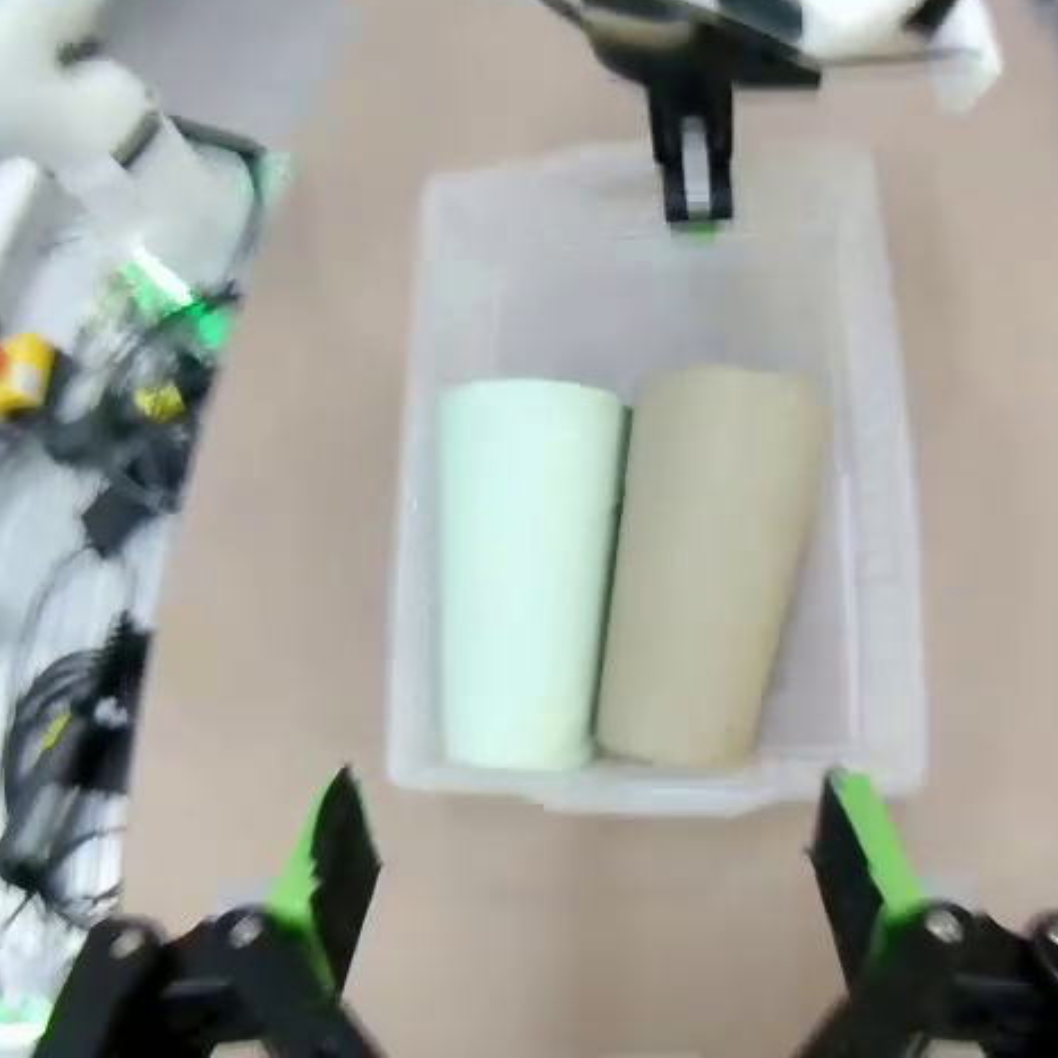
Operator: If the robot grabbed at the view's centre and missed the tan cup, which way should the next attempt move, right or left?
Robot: right
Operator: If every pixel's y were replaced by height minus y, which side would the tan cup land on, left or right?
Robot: right
